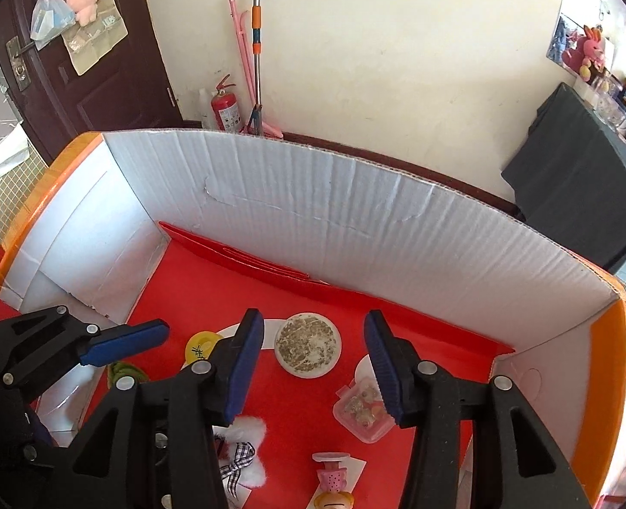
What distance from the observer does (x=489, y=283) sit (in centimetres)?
9.4

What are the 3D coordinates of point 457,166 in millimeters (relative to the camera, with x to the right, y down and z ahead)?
(675, -406, 1060)

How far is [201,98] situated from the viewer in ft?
3.723

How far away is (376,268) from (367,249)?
1.4 centimetres

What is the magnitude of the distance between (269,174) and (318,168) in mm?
22

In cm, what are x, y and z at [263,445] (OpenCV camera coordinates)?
(-2.9, 11.4, 12.7)

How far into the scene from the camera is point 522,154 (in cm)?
77.4

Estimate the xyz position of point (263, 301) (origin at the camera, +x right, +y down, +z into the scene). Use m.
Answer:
(-0.032, 0.031, 0.170)

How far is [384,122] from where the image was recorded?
1026mm

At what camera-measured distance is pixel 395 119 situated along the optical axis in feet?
3.263

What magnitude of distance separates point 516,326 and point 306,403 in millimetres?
126

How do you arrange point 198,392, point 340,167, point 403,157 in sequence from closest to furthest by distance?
point 198,392
point 340,167
point 403,157

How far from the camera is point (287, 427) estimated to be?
133 millimetres

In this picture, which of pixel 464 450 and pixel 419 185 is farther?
pixel 464 450

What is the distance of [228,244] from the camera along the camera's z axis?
0.160m

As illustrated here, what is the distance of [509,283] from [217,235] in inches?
6.24

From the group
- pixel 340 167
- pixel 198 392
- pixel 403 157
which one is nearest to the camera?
pixel 198 392

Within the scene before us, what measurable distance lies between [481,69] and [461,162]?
470 millimetres

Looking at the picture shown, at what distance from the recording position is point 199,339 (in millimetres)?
146

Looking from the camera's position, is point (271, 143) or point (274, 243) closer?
point (271, 143)

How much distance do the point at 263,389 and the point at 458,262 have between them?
128mm

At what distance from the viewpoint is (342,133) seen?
3.828 ft

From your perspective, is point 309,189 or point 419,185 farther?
point 309,189
